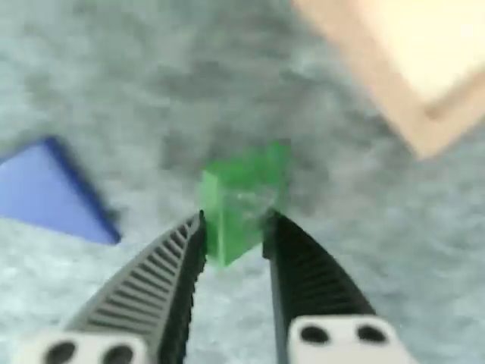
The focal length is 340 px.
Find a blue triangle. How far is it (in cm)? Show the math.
Pixel: (48, 189)
Edges: (51, 229), (71, 156)
Size in pixels = sqrt((71 - 51)^2 + (229 - 156)^2) = 76 px
Real size: about 2.8 cm
Distance from the camera = focal length * real size / size in pixels = 340 * 2.8 / 76 = 12.5 cm
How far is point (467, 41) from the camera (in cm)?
10.8
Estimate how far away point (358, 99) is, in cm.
11.6
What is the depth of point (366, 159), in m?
0.13
